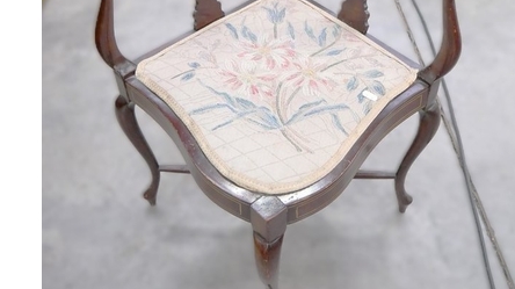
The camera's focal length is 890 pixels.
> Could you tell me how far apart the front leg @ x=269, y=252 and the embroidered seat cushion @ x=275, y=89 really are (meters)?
0.305 meters
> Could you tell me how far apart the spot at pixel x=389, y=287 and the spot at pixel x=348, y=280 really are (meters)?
0.088 meters
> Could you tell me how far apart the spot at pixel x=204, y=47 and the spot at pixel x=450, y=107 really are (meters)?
0.803 meters
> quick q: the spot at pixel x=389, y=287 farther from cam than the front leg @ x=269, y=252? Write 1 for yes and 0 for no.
1
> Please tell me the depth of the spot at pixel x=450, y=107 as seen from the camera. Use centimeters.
228.9 centimeters
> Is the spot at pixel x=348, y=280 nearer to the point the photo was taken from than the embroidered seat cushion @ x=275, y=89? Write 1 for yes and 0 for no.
0
